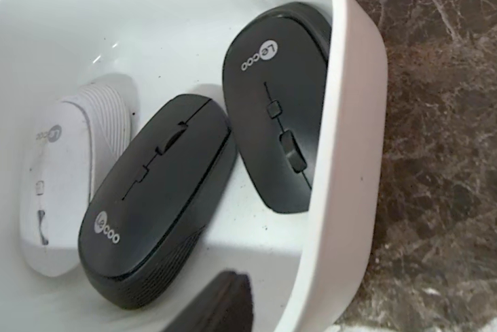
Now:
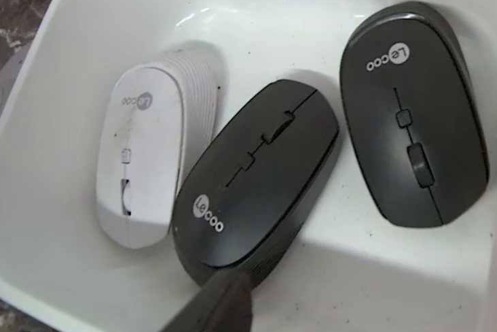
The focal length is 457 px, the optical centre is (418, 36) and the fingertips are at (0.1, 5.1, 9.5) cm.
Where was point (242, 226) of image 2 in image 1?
[141, 236]
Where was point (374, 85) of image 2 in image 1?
[248, 83]
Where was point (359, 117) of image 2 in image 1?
[239, 116]
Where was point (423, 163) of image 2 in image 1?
[294, 149]
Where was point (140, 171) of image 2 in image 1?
[54, 200]
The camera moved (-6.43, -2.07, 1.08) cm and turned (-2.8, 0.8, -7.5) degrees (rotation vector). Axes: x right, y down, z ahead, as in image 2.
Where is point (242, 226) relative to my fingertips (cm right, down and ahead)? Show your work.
Same point in image 1: (141, 236)
Lens distortion: small
With the camera's turn undone = (141, 236) rotated by (2.8, -0.8, 7.5) degrees = (115, 174)
Disparity in x = 115 - 242 = -127 px
Pixels from centre = 115 - 418 = -303 px
Depth = (focal length * move right - pixels from centre * move ahead) / disparity = (457 * (-6.43) - (-303) * 1.08) / (-127) = (-2938.51 - (-327.24)) / (-127) = -2611.27 / (-127) = 20.6 cm
Right of the camera ~ -7.9 cm
Down from the camera ~ 8.0 cm
From the fingertips = (right, down, depth) - fingertips = (-7.9, 8.0, 20.6) - (0.1, 5.1, 9.5) = (-8.0, 2.9, 11.1) cm
Between the fingers? no
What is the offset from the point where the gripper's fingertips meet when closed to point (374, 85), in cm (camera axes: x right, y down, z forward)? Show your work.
Same point in image 1: (248, 83)
Lens distortion: small
With the camera's turn undone = (248, 83) rotated by (2.8, -0.8, 7.5) degrees = (238, 38)
Disparity in x = 238 - 374 = -136 px
Pixels from centre = 238 - 418 = -180 px
Depth = (focal length * move right - pixels from centre * move ahead) / disparity = (457 * (-6.43) - (-180) * 1.08) / (-136) = (-2938.51 - (-194.4)) / (-136) = -2744.11 / (-136) = 20.2 cm
Right of the camera ~ -2.0 cm
Down from the camera ~ 2.0 cm
From the fingertips = (right, down, depth) - fingertips = (-2.0, 2.0, 20.2) - (0.1, 5.1, 9.5) = (-2.1, -3.1, 10.7) cm
Between the fingers? no
